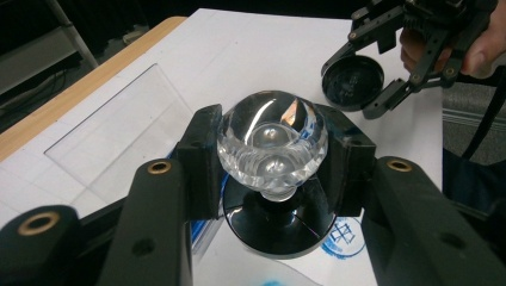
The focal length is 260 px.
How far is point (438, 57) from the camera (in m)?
0.21
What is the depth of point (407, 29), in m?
0.24
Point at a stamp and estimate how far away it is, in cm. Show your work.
Position in the image: (343, 246)
Opposite edges: (336, 257), (357, 220)
Size in the image = √((357 − 336)² + (257 − 220)²) = 43 px
Real size ≈ 3.8 cm
Distance from the camera = focal length × real size ÷ size in the image = 260 × 3.8 ÷ 43 = 23.0 cm
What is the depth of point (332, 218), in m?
0.10
